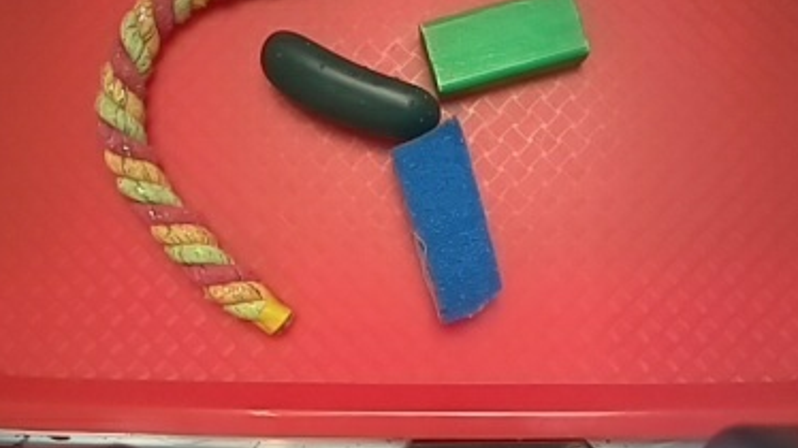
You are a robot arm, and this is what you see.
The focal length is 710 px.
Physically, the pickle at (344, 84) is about 70mm in length.
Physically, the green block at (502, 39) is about 60mm in length.
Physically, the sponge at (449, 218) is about 69mm in length.
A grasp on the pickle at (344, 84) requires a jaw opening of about 24mm.
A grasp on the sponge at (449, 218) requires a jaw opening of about 27mm.
